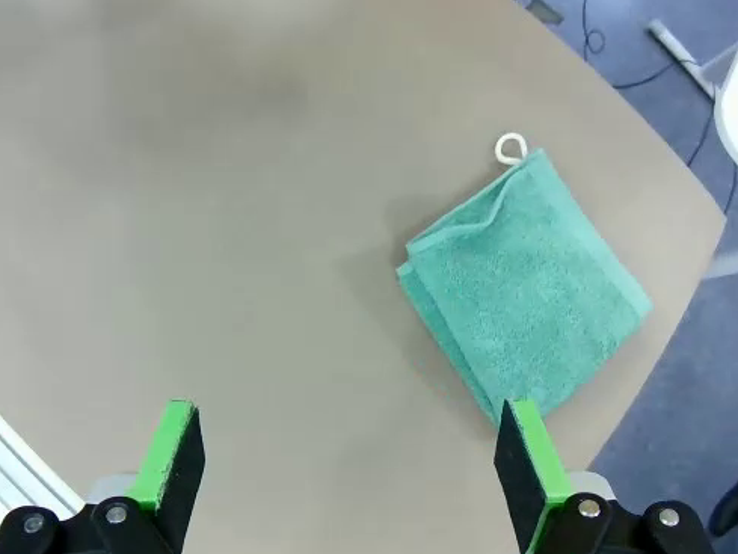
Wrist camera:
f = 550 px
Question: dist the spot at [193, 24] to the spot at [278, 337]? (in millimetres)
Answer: 282 mm

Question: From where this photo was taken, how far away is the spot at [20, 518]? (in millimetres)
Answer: 79 mm

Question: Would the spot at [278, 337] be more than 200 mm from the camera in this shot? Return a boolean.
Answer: true

